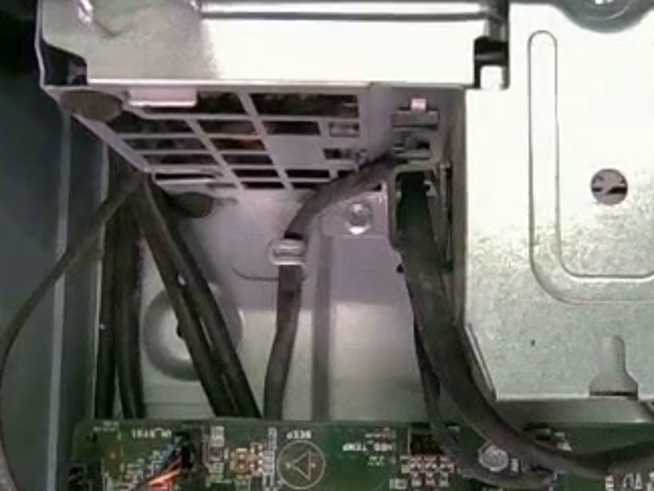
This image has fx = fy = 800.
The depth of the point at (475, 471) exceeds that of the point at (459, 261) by 0.067 m.
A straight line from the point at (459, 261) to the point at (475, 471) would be 0.089 m long.
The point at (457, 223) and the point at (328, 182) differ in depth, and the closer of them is the point at (457, 223).
